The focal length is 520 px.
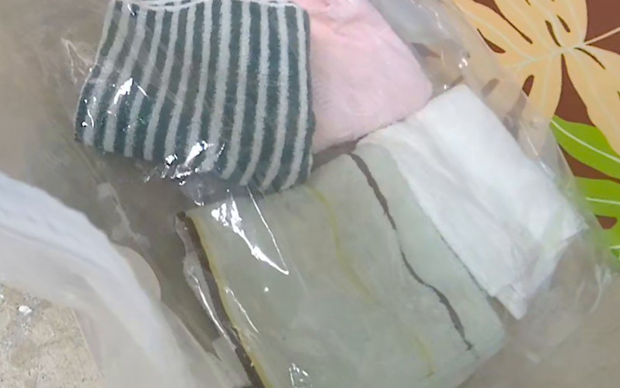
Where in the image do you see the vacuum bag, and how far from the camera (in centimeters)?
[370, 238], 45.5 centimeters

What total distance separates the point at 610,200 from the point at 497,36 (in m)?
0.178

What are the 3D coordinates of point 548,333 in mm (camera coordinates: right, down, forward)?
(179, 101, 526)

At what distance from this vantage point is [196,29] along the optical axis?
0.433m

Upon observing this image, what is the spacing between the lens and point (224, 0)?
1.466ft

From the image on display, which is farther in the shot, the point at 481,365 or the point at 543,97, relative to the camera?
the point at 543,97

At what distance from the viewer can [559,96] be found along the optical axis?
23.83 inches

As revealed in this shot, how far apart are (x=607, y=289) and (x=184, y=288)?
394 millimetres

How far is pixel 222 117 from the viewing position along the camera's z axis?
15.99 inches

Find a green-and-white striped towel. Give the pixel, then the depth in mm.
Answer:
(197, 81), 411 mm

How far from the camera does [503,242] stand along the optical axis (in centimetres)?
49.7

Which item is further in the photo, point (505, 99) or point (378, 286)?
point (505, 99)

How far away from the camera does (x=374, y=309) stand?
447 mm

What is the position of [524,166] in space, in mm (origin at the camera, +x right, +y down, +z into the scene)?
(176, -28, 545)

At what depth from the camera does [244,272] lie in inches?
16.17

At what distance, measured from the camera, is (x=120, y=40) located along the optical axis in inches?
16.32

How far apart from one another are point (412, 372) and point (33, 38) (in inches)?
15.53

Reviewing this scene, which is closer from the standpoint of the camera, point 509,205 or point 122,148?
point 122,148

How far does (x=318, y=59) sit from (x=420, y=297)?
0.205 meters
